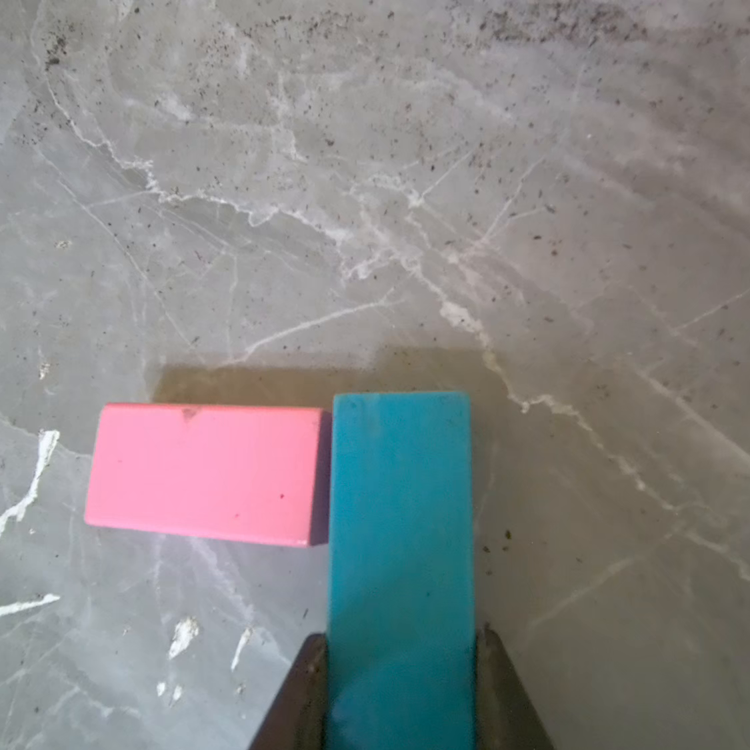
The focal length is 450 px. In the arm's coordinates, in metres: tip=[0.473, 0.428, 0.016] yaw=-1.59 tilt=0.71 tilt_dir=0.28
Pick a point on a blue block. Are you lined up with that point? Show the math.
Blue block: pixel (403, 618)
Spot straight below the gripper: (395, 660)
Gap right in the picture ≈ 0.005 m
Gap up in the picture ≈ 0.011 m
Picture right, in the arm's axes = (cos(yaw), sin(yaw)) = (cos(-1.59), sin(-1.59)) = (-0.019, -1.000)
Picture up, in the arm's axes = (-sin(yaw), cos(yaw)) = (1.000, -0.019)
Move = gap right × picture right + gap up × picture up = 0.005 × (-0.019, -1.000) + 0.011 × (1.000, -0.019) = (0.011, -0.005) m
Target = tip + move = (0.473, 0.428) + (0.011, -0.005) = (0.484, 0.423) m
Length of the move = √(0.011² + (-0.005)²) = 0.012 m
Lined up (within 0.02 m)? 0.012 < 0.02, so yes
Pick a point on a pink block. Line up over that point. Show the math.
Pink block: pixel (199, 471)
Spot straight below the gripper: (395, 660)
Gap right in the picture ≈ -0.043 m
Gap up in the picture ≈ 0.037 m
Picture right, in the arm's axes = (cos(yaw), sin(yaw)) = (cos(-1.59), sin(-1.59)) = (-0.019, -1.000)
Picture up, in the arm's axes = (-sin(yaw), cos(yaw)) = (1.000, -0.019)
Move = gap right × picture right + gap up × picture up = -0.043 × (-0.019, -1.000) + 0.037 × (1.000, -0.019) = (0.038, 0.042) m
Target = tip + move = (0.473, 0.428) + (0.038, 0.042) = (0.511, 0.470) m
Length of the move = √(0.038² + 0.042²) = 0.057 m
Lined up already (within 0.02 m)? 0.057 ≥ 0.02, so no
